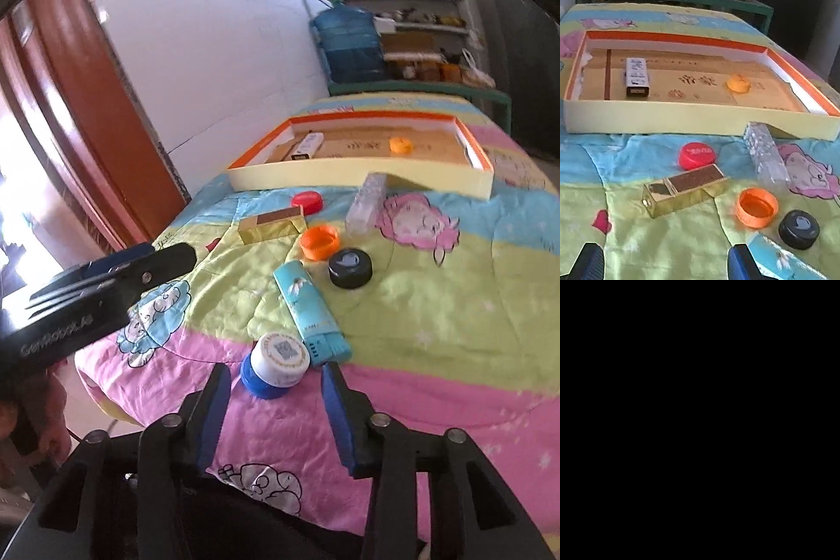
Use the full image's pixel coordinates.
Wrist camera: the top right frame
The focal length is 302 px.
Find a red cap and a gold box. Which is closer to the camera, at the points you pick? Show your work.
Red cap: pixel (698, 154), depth ≈ 24.5 cm
Gold box: pixel (686, 190), depth ≈ 20.7 cm
Compare the depths: 20.7 < 24.5
Answer: gold box
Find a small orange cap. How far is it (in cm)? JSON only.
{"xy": [738, 83], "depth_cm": 36.0}
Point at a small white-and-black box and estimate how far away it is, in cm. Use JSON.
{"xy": [636, 76], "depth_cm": 33.2}
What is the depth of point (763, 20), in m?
1.157
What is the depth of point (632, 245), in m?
0.184
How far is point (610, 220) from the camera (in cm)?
19.7
